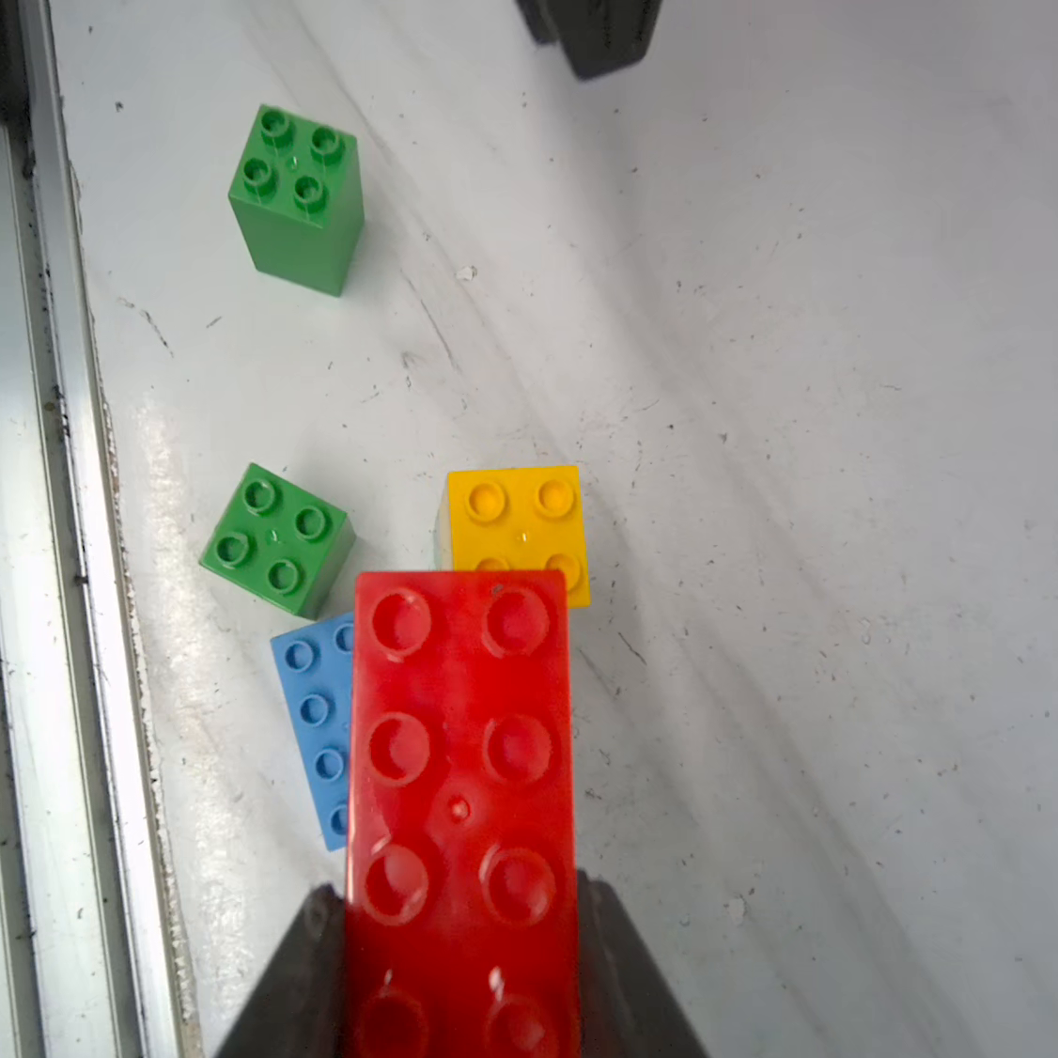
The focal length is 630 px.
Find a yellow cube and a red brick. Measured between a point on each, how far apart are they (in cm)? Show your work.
Yellow cube: pixel (516, 523), depth ≈ 15.1 cm
Red brick: pixel (462, 761), depth ≈ 8.7 cm
Gap in the image plane ≈ 3.7 cm
Depth gap = 15.1 − 8.7 = 6.4 cm
Distance = √(gap in the image plane² + depth gap²) = √(3.7² + 6.4²) = 7.4 cm
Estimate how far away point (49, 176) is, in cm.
23.1
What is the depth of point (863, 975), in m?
0.219
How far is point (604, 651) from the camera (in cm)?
22.5
